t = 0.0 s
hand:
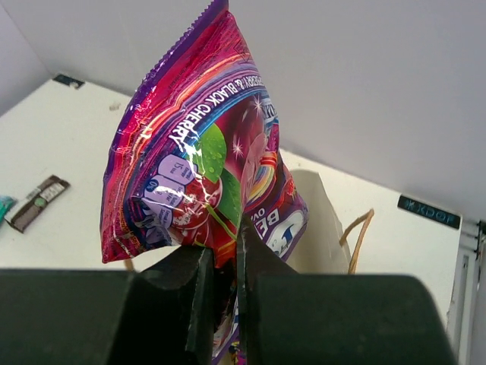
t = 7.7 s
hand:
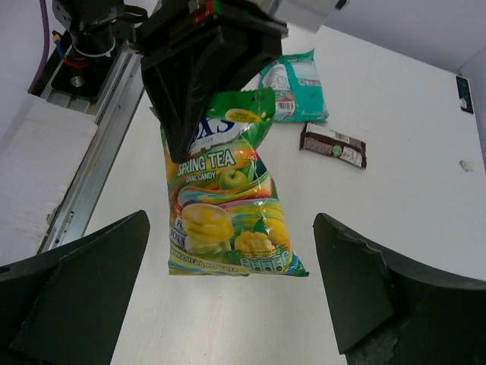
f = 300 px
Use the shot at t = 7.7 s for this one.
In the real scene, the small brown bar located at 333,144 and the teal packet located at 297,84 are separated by 13.1 centimeters, point to point.
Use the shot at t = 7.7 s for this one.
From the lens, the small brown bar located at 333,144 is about 53.0 centimeters away.
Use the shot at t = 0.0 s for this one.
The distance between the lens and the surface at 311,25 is 43.6 centimeters.
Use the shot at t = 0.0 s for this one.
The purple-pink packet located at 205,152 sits 9.8 centimeters from the camera.
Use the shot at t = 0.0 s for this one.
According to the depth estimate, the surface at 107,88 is 83.4 centimeters from the camera.
